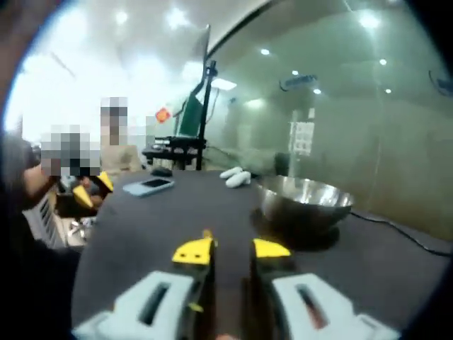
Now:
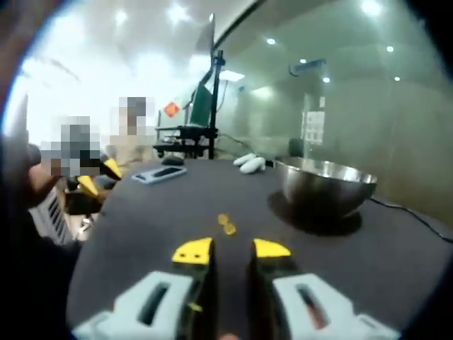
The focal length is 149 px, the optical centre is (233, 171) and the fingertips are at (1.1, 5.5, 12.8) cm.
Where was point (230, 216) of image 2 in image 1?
[213, 232]
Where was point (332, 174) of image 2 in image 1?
[311, 194]
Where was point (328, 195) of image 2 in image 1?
[303, 217]
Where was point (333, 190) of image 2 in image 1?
[308, 214]
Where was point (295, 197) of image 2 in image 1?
[273, 218]
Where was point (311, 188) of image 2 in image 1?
[286, 212]
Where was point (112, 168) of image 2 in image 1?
[104, 181]
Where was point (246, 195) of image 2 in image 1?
[230, 210]
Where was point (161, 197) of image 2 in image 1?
[151, 210]
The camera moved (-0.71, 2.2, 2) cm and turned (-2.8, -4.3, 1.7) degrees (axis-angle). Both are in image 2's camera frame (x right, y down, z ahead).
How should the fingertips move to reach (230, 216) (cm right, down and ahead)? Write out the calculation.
In image 1: (213, 232)
Lens distortion: small
With the camera's turn undone = (213, 232) rotated by (2.8, 4.3, -1.7) degrees = (226, 224)
Disparity in y = 224 - 216 = 8 px, too small to triangulate
Depth ≈ 23.1 cm
Right of the camera ≈ -0.4 cm
Down from the camera ≈ 7.2 cm
Offset = (right, down, depth) - fingertips = (-0.4, 7.2, 23.1) - (1.1, 5.5, 12.8) = (-1.5, 1.7, 10.3) cm
Between the fingers? no
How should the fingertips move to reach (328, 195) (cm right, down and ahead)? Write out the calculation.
In image 1: (303, 217)
Lens distortion: too large to triangulate
Depth ≈ 15.5 cm
Right of the camera ≈ 11.8 cm
Down from the camera ≈ 2.9 cm
Offset = (right, down, depth) - fingertips = (11.8, 2.9, 15.5) - (1.1, 5.5, 12.8) = (10.7, -2.6, 2.7) cm
Between the fingers? no
